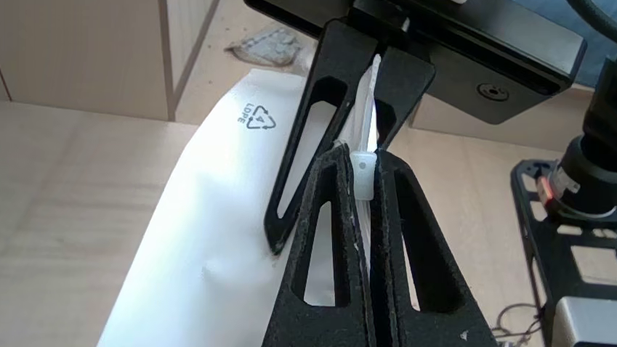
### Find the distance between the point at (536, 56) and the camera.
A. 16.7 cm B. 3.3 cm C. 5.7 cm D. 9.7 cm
A. 16.7 cm

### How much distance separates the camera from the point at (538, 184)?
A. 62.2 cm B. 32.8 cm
A. 62.2 cm

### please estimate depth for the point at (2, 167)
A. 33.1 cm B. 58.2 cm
A. 33.1 cm

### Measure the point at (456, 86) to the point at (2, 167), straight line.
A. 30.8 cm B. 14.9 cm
A. 30.8 cm

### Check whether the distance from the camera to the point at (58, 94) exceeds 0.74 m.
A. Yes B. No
B. No

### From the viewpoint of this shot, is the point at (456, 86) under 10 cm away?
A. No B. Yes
A. No

